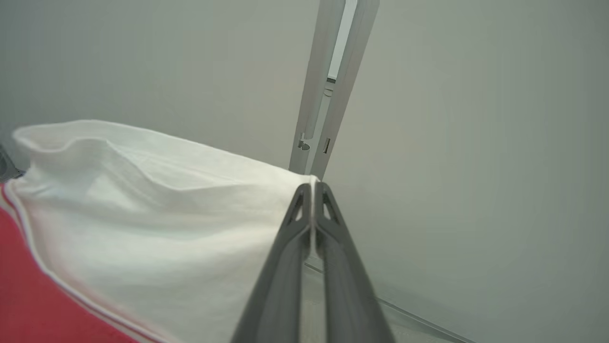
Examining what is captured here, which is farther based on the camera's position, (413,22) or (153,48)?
(153,48)

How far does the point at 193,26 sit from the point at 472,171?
0.58 metres

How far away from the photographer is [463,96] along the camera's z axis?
38.2cm

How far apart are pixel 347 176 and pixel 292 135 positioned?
15.0cm

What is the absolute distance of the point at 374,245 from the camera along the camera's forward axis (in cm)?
61.9

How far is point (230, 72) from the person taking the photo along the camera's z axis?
42.7cm

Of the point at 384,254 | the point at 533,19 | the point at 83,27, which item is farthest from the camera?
the point at 384,254

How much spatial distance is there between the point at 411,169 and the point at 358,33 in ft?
0.90

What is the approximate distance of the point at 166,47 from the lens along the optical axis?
16.55 inches

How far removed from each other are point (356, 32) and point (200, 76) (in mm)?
292

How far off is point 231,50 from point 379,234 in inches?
20.57

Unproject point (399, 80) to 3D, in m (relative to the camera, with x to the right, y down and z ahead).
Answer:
(0.160, -0.150, 0.388)

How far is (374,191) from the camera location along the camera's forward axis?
523 mm

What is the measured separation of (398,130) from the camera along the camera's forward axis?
1.430 ft

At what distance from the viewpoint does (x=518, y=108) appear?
375 millimetres

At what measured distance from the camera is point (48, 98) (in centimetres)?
53.1

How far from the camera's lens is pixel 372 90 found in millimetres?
405

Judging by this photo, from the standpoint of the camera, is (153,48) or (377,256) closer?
(153,48)

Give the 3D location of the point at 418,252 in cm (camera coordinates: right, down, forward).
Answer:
(28.4, 20.1, 57.6)

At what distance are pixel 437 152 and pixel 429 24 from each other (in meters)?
0.22

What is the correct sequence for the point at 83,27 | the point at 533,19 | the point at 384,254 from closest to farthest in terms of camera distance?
the point at 533,19 < the point at 83,27 < the point at 384,254

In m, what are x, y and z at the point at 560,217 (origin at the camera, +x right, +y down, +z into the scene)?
(0.508, 0.093, 0.440)

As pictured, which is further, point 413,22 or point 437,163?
point 437,163
